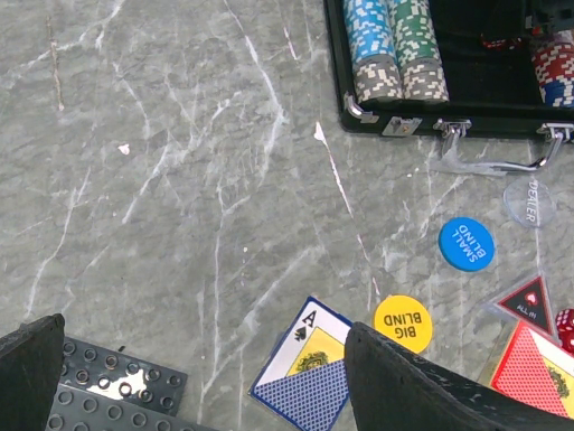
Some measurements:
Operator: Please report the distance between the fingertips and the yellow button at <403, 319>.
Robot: Approx. 291 mm
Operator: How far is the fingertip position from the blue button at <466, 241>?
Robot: Approx. 357 mm
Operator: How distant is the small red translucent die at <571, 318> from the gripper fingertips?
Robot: Approx. 393 mm
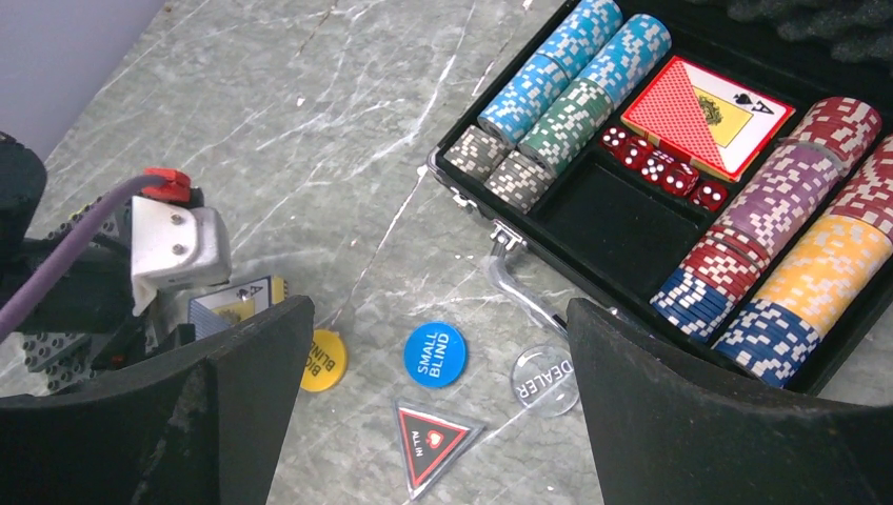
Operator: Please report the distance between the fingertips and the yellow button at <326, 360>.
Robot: Approx. 254 mm
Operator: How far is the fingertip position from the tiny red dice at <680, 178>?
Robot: Approx. 239 mm
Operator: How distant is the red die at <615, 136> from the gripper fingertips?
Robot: Approx. 249 mm
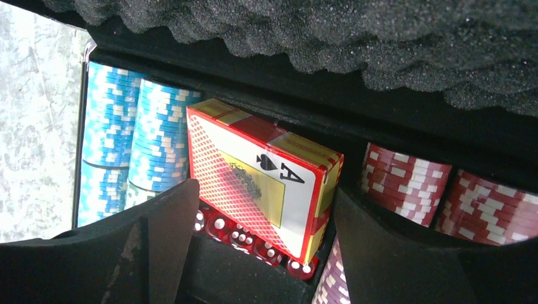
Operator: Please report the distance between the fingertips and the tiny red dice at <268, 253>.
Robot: Approx. 53 mm
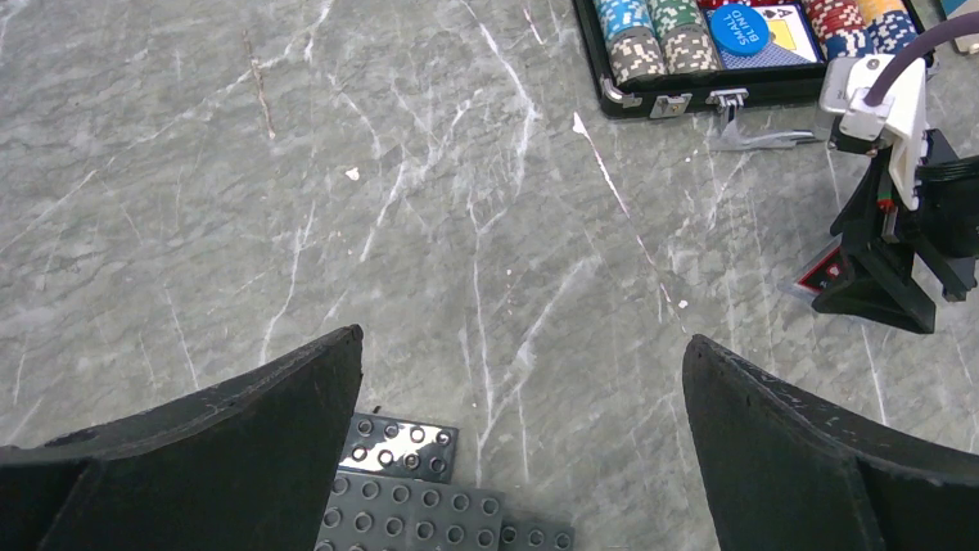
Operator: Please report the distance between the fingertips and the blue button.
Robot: Approx. 412 mm
